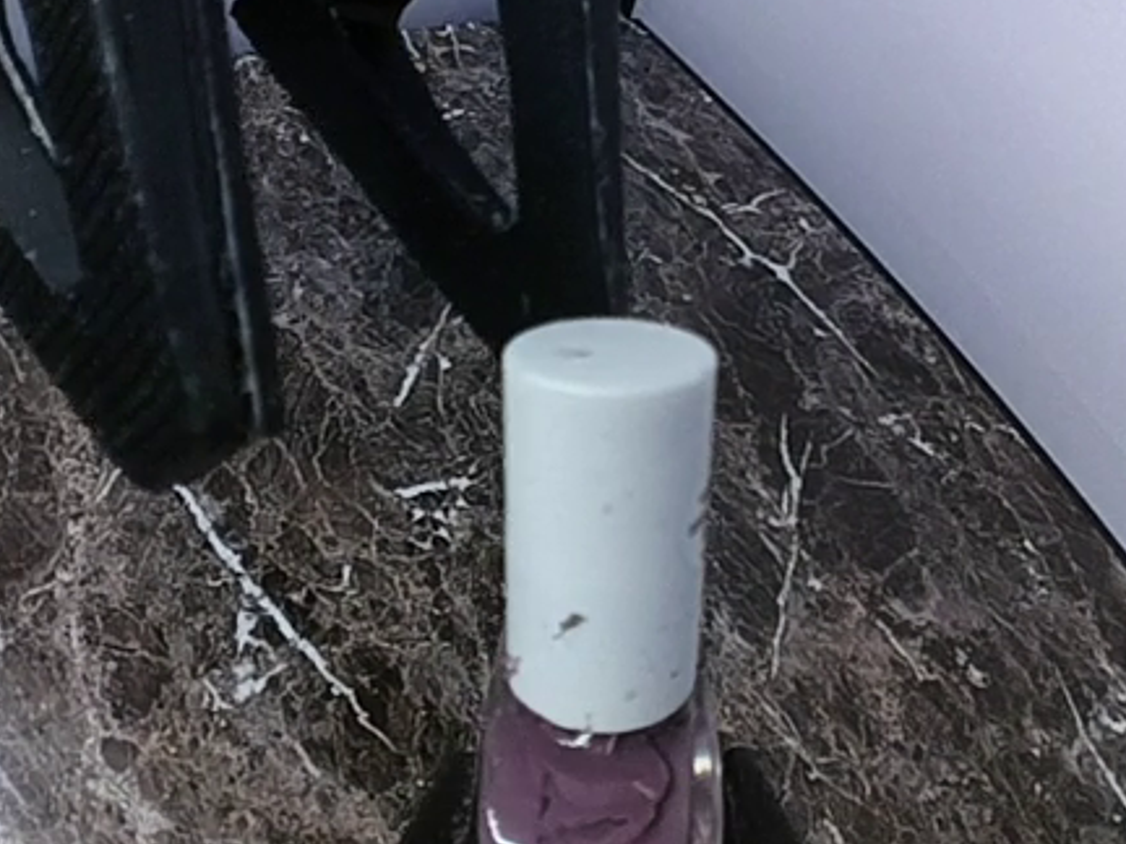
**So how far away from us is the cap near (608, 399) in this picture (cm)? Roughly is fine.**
It's about 6 cm away.

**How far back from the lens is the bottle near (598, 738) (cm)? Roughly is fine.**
The bottle near (598, 738) sits about 7 cm away.

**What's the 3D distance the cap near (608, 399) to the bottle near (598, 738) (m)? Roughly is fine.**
That's roughly 0.03 m.

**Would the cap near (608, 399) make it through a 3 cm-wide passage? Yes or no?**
Yes

